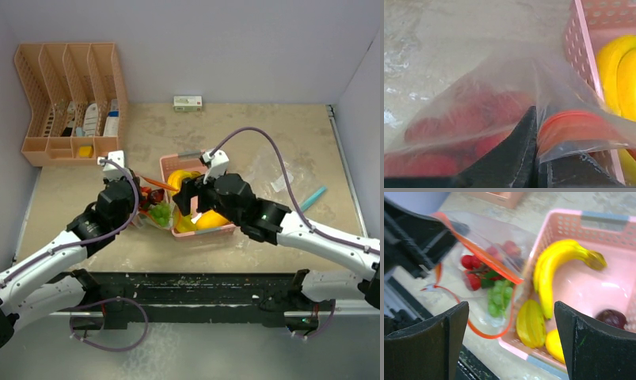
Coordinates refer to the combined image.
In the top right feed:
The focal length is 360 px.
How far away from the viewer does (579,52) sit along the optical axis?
309mm

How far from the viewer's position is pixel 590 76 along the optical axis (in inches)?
11.15

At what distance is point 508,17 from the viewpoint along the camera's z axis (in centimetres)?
37.6

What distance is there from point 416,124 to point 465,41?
9.1 cm

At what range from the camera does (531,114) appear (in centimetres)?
13.3

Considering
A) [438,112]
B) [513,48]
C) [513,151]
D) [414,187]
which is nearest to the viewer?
[414,187]

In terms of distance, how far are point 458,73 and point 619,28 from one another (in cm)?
17.7

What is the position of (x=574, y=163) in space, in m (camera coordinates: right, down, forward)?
(0.016, 0.017, 0.087)

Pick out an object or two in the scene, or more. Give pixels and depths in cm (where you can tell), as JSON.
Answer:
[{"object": "bananas", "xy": [628, 73], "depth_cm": 30.2}, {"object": "bag", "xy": [475, 114]}]

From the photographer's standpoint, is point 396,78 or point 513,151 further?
point 396,78

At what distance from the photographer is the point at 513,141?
0.349 feet

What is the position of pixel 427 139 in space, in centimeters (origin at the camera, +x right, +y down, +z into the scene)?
(-6.8, 3.7, 31.9)

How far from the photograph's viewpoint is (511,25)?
1.225ft

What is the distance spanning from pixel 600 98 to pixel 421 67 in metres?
0.172

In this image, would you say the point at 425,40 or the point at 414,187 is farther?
the point at 425,40

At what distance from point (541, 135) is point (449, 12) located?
0.286 m

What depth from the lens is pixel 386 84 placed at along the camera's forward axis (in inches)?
13.45

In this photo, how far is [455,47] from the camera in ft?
1.181
